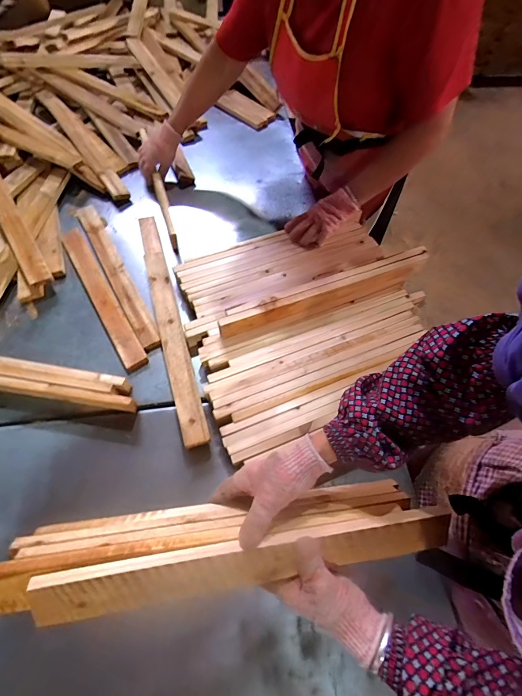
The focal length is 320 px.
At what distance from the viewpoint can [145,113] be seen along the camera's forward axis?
3.386 ft

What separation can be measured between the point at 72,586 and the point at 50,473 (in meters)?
0.327

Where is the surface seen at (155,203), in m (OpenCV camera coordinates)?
(-0.302, -0.415, 0.931)

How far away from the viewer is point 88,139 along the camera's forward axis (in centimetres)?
96.5

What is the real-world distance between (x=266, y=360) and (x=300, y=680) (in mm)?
505

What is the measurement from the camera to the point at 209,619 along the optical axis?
1.667 feet

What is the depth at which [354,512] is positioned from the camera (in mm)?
423

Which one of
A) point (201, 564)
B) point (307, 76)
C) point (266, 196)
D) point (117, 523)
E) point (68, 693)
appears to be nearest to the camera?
point (201, 564)

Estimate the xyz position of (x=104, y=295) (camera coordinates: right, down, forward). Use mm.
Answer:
(-366, -122, 757)

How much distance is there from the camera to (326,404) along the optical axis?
627 millimetres

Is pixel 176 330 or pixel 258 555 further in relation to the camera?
pixel 176 330

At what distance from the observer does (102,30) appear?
48.39 inches

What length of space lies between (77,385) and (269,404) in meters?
0.370

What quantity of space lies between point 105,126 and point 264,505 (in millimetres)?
1176

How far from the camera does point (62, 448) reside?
61.7cm

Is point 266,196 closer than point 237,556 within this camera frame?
No

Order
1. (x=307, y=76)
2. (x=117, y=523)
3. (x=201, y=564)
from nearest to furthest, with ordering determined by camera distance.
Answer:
(x=201, y=564) < (x=117, y=523) < (x=307, y=76)

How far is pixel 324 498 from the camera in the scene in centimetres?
45.2

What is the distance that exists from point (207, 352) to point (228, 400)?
112mm

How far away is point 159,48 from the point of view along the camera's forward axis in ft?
3.696

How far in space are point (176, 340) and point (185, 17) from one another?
4.312 feet

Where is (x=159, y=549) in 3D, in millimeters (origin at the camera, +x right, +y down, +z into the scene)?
(-113, 225, 362)

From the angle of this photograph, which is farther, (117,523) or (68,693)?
(68,693)
